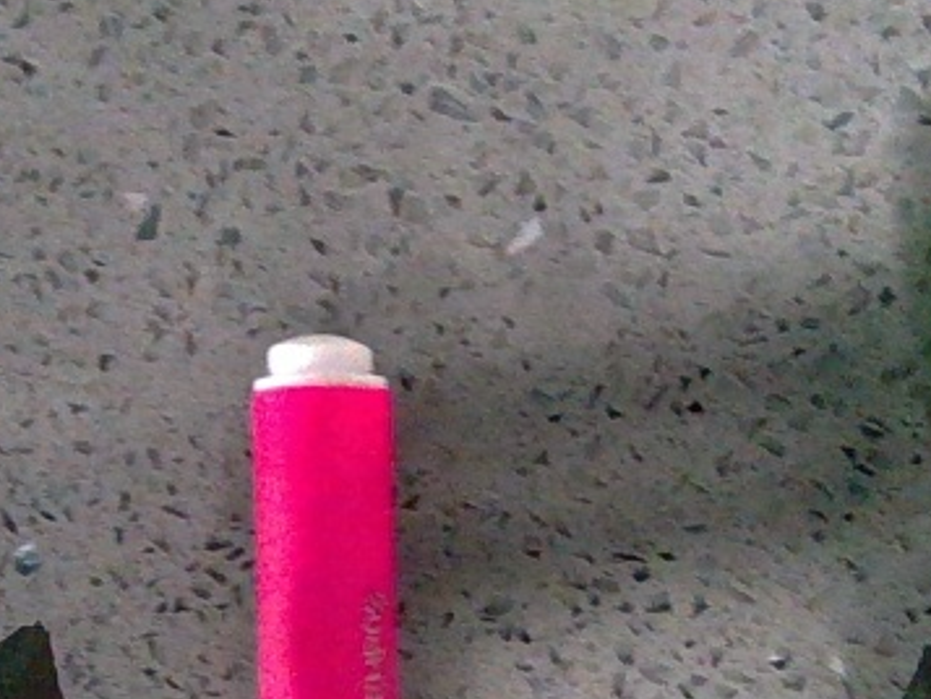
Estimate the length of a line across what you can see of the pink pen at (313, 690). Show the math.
Actual size ≈ 1.5 cm
Opposite edges: (258, 692), (397, 688)
Apparent size = √((397 − 258)² + (692 − 688)²) = 139 px
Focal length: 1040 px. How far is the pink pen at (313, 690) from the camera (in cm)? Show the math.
Distance from the camera = focal length × actual size / apparent size = 1040 × 1.5 / 139 = 11.2 cm
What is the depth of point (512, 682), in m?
0.12
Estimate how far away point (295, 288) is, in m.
0.12
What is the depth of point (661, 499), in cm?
11.6
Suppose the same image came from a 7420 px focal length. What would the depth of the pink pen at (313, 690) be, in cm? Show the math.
Distance from the camera = focal length × actual size / apparent size = 7420 × 1.5 / 139 = 80.1 cm
